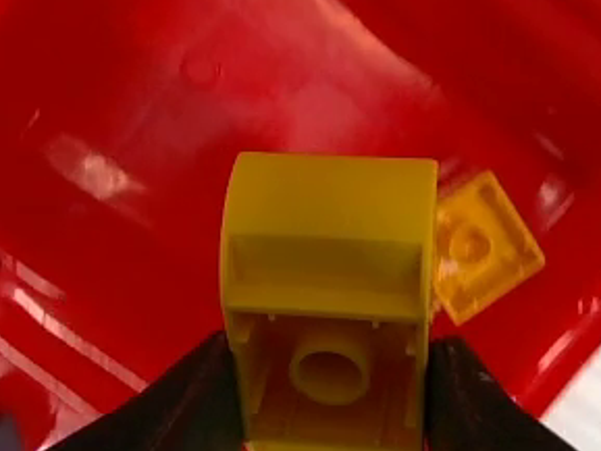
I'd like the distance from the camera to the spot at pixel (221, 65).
9.5 inches
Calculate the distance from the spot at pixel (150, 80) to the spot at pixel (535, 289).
4.9 inches
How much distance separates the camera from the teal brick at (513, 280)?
Not in this picture
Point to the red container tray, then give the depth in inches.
(117, 19), 9.4 inches
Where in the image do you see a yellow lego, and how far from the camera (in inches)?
(325, 306), 4.7 inches
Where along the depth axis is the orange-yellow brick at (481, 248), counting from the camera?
8.9 inches
